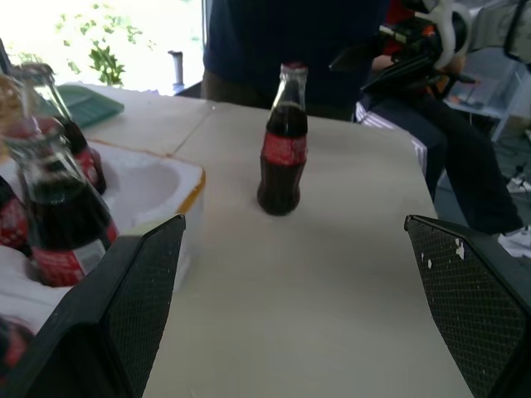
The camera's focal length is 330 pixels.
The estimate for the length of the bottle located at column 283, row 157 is 17.2 centimetres.
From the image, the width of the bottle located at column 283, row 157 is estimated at 4.5 centimetres.
